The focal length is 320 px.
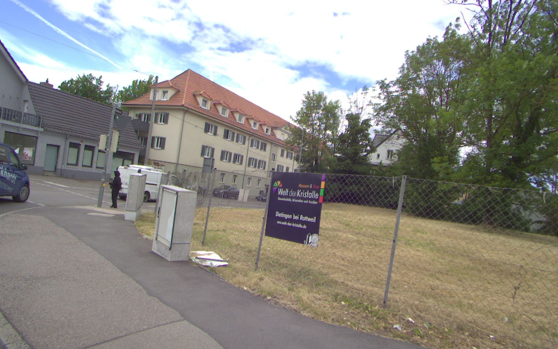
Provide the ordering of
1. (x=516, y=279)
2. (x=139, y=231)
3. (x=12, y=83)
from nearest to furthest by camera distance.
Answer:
1. (x=516, y=279)
2. (x=139, y=231)
3. (x=12, y=83)

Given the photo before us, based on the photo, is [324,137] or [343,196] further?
[343,196]

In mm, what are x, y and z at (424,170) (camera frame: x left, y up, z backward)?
(-11685, 281, -26023)

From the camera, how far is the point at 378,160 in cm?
4488

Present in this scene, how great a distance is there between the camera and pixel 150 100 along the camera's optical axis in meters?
40.4

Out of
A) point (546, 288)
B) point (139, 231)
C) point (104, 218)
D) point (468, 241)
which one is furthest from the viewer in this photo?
point (468, 241)

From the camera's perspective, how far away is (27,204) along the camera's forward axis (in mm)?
11224

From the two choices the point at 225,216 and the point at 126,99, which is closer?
the point at 225,216

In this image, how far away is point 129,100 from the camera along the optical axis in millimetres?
48237

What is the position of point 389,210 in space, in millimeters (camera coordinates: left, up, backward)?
(-10459, -3286, -30496)

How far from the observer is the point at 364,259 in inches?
258

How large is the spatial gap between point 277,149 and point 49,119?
35561 millimetres

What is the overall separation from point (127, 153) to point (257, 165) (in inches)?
887

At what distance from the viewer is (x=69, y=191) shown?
60.6 feet

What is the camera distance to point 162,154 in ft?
125

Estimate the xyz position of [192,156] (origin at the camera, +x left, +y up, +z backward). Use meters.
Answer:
(10.50, 2.12, -39.01)

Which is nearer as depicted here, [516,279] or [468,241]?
[516,279]

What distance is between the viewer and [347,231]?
32.6 ft

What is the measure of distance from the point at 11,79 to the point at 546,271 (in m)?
34.8

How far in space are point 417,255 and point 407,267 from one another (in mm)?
1411

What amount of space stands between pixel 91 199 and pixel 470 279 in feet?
56.9

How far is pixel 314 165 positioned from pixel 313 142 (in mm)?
2471

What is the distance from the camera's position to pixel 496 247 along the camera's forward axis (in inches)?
389
